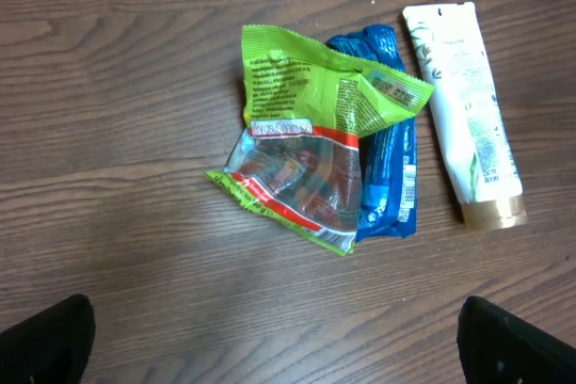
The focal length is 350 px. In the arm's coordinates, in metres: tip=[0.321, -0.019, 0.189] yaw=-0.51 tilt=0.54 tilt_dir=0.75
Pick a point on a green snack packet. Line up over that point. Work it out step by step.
Green snack packet: at (325, 96)
Where the gripper would land: (228, 245)
Offset right in the image ≈ 0.064 m
Offset up in the image ≈ 0.111 m
Image right, in the arm's axes = (cos(yaw), sin(yaw)) = (cos(-0.51), sin(-0.51)) = (0.873, -0.488)
Image up, in the arm's axes = (-sin(yaw), cos(yaw)) = (0.488, 0.873)
Move = offset right × image right + offset up × image up = 0.064 × (0.873, -0.488) + 0.111 × (0.488, 0.873) = (0.110, 0.066) m
Goal = tip + move = (0.321, -0.019) + (0.110, 0.066) = (0.431, 0.047) m
Length of the move = √(0.110² + 0.066²) = 0.128 m
Lined up before moving (within 0.02 m)? 0.128 ≥ 0.02, so no
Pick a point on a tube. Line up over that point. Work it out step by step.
Tube: at (442, 22)
Where the gripper would land: (228, 245)
Offset right in the image ≈ 0.192 m
Offset up in the image ≈ 0.204 m
Image right, in the arm's axes = (cos(yaw), sin(yaw)) = (cos(-0.51), sin(-0.51)) = (0.873, -0.488)
Image up, in the arm's axes = (-sin(yaw), cos(yaw)) = (0.488, 0.873)
Move = offset right × image right + offset up × image up = 0.192 × (0.873, -0.488) + 0.204 × (0.488, 0.873) = (0.267, 0.084) m
Goal = tip + move = (0.321, -0.019) + (0.267, 0.084) = (0.588, 0.065) m
Length of the move = √(0.267² + 0.084²) = 0.280 m
Lined up before moving (within 0.02 m)? 0.280 ≥ 0.02, so no
